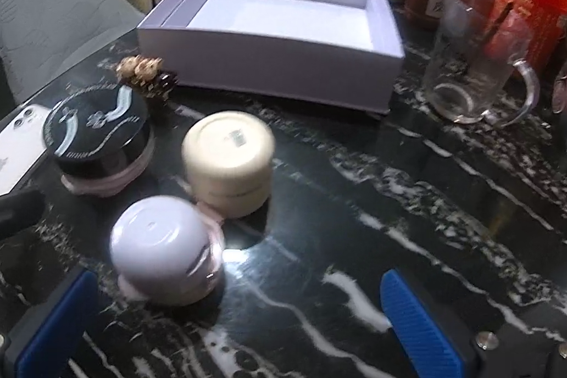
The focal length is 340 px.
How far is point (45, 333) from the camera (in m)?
0.071
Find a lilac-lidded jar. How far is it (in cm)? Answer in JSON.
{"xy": [168, 257], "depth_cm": 14.3}
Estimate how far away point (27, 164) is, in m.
0.240
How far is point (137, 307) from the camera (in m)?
0.179
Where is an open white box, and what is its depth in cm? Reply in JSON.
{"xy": [270, 54], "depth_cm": 25.8}
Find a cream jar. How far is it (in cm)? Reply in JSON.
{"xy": [229, 164], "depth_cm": 18.3}
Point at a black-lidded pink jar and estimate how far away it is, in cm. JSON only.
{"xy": [99, 136], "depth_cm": 17.7}
